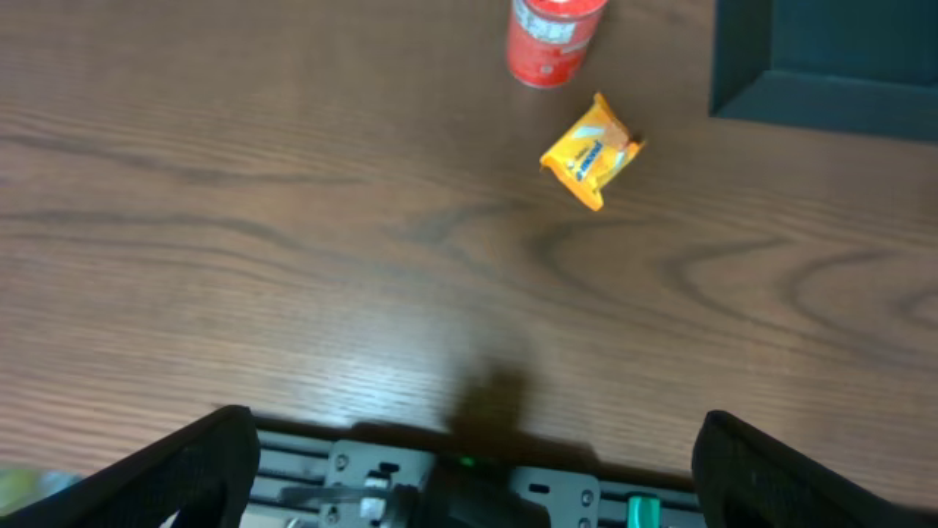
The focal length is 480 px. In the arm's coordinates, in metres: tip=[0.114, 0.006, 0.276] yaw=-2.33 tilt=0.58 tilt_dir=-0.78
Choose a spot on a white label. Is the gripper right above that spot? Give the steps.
White label: at (551, 31)
Going straight down, the gripper lands at: (464, 352)
Error right in the picture ≈ 0.058 m
Error up in the picture ≈ 0.224 m
Picture right, in the arm's axes = (cos(yaw), sin(yaw)) = (cos(-2.33), sin(-2.33)) = (-0.688, -0.725)
Picture up, in the arm's axes = (-sin(yaw), cos(yaw)) = (0.725, -0.688)
Move = error right · picture right + error up · picture up = 0.058 · (-0.688, -0.725) + 0.224 · (0.725, -0.688) = (0.122, -0.196) m
Goal = tip + move = (0.114, 0.006) + (0.122, -0.196) = (0.236, -0.190) m
Length of the move = √(0.122² + (-0.196)²) = 0.231 m
Lined up (within 0.02 m)? 0.231 ≥ 0.02, so no
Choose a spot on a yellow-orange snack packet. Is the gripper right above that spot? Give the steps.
Yellow-orange snack packet: at (597, 147)
Going straight down, the gripper lands at: (464, 352)
Error right in the picture ≈ 0.103 m
Error up in the picture ≈ 0.161 m
Picture right, in the arm's axes = (cos(yaw), sin(yaw)) = (cos(-2.33), sin(-2.33)) = (-0.688, -0.725)
Picture up, in the arm's axes = (-sin(yaw), cos(yaw)) = (0.725, -0.688)
Move = error right · picture right + error up · picture up = 0.103 · (-0.688, -0.725) + 0.161 · (0.725, -0.688) = (0.046, -0.185) m
Goal = tip + move = (0.114, 0.006) + (0.046, -0.185) = (0.160, -0.179) m
Length of the move = √(0.046² + (-0.185)²) = 0.191 m
Lined up (within 0.02 m)? 0.191 ≥ 0.02, so no
